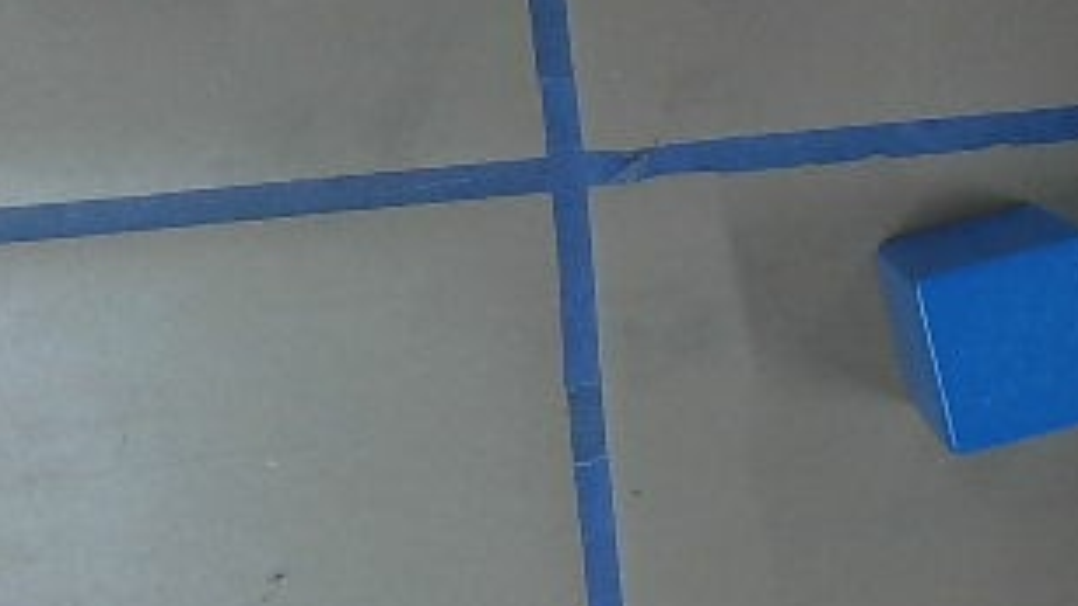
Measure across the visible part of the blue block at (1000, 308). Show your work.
Physical span ≈ 6.1 cm
Edge pixels: (978, 217), (1031, 435)
Apparent span = √((1031 − 978)² + (435 − 217)²) = 224 px
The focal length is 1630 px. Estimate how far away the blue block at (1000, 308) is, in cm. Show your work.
Distance from the camera = focal length × physical span ÷ apparent span = 1630 × 6.1 ÷ 224 = 44.4 cm
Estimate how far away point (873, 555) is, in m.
0.475
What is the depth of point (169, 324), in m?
0.456
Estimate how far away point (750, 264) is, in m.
0.460
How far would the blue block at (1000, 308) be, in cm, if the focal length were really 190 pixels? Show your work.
Distance from the camera = focal length × physical span ÷ apparent span = 190 × 6.1 ÷ 224 = 5.2 cm
